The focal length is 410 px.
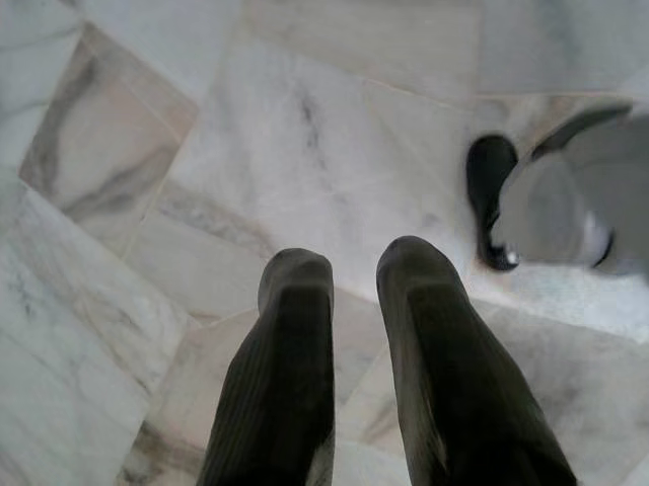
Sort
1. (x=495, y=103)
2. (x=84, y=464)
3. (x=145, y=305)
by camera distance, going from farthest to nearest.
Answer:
(x=84, y=464), (x=145, y=305), (x=495, y=103)

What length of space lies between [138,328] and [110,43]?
0.51 meters

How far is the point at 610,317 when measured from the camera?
603 mm

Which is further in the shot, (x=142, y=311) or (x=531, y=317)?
(x=142, y=311)

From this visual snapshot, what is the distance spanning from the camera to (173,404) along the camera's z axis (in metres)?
0.82

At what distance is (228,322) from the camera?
0.74m

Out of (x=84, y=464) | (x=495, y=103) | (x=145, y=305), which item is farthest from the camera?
(x=84, y=464)

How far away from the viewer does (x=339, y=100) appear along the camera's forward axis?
24.28 inches

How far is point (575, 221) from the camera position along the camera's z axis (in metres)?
0.26

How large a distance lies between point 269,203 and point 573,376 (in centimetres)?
54.3

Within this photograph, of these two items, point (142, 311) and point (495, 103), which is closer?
point (495, 103)

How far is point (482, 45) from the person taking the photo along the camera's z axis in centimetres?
56.5

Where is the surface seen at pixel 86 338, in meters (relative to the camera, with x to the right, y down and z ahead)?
(-0.489, 0.194, 0.832)

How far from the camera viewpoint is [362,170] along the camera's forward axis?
0.63 m

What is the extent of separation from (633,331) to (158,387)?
82.4 cm

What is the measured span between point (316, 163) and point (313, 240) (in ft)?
0.40

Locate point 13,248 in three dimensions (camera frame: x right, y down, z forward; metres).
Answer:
(-0.630, 0.012, 0.823)

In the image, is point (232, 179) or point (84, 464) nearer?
point (232, 179)

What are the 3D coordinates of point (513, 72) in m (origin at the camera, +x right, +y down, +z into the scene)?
(0.251, -0.233, 0.564)

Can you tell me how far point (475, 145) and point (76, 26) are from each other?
26.54 inches

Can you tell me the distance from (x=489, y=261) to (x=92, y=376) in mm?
802

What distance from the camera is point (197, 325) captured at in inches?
29.79

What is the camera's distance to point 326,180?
0.64 meters
